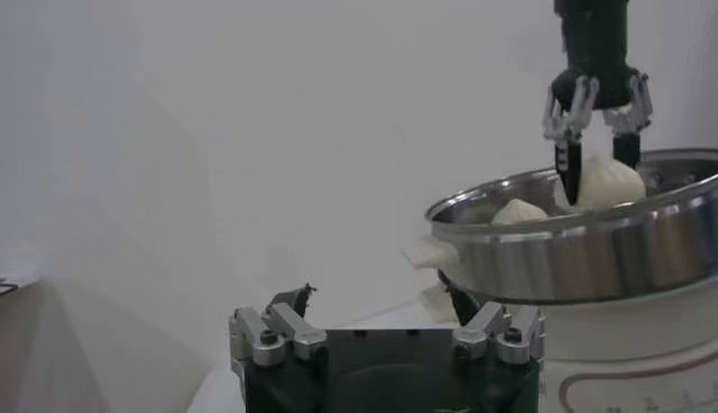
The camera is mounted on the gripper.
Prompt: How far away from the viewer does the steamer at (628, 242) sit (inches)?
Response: 10.5

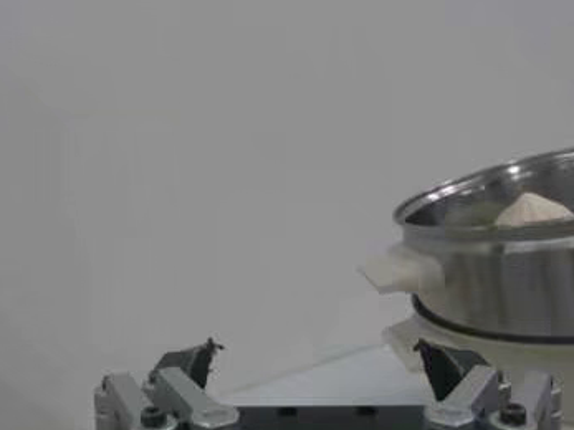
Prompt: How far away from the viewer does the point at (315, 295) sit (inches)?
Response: 27.8

